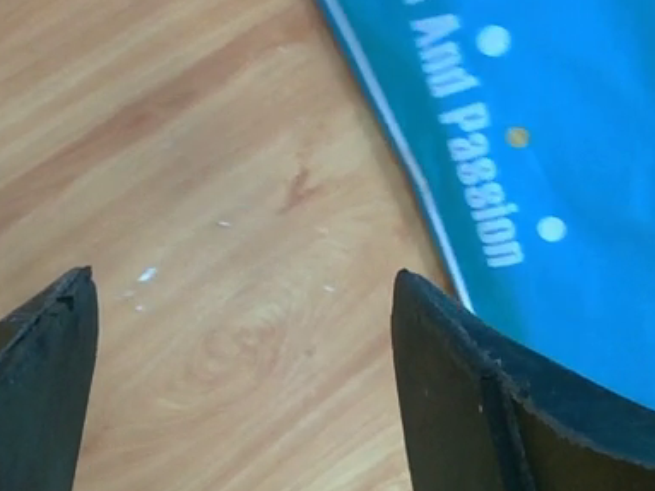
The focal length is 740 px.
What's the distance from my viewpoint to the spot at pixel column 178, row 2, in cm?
Looks like 30.7 centimetres.
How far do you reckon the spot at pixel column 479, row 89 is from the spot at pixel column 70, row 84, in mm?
That's roughly 167 millimetres.
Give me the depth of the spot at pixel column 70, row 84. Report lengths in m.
It's roughly 0.287 metres from the lens.
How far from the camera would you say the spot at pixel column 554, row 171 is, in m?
Looks like 0.311 metres.
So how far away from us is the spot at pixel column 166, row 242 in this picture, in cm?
The camera is 29.7 centimetres from the spot at pixel column 166, row 242.
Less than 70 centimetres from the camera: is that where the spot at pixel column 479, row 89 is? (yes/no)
Yes.
